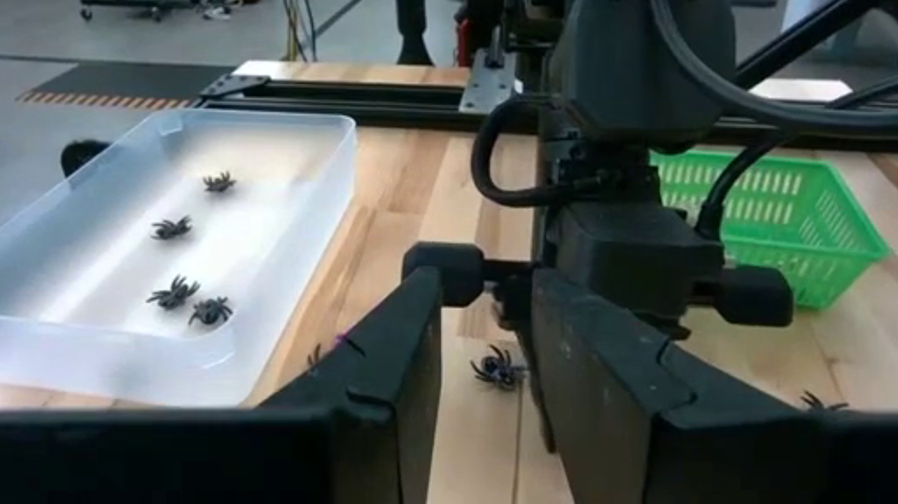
Robot: what's my move to the small black spider seen at <212, 305> in my own frame, on all axes? (Unit: cm) A rough figure will do. Answer in JSON. Count right and down and forward as positive. -> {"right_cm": -16, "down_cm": 14, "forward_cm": 23}
If I'm looking through this camera, how far away is the green tray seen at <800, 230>? (Unit: cm) A rough figure will do. Answer in JSON. -> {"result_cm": 42}
Is the green tray located at the right of the gripper, in this picture? Answer in JSON. -> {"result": true}
